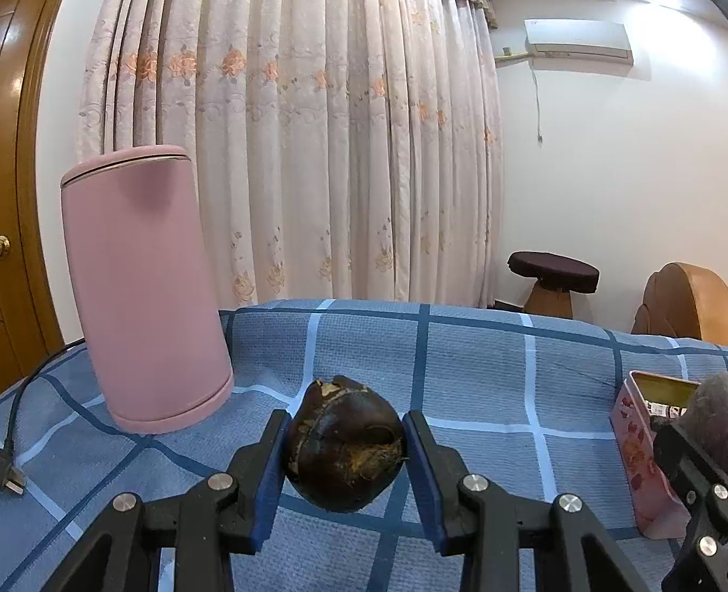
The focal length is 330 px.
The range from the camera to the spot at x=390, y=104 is 50.4 inches.
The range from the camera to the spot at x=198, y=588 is 1.4 inches.
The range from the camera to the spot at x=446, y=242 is 71.9 inches.
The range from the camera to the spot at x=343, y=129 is 44.9 inches.
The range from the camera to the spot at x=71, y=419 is 8.2 inches.
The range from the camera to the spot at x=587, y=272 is 65.3 inches.
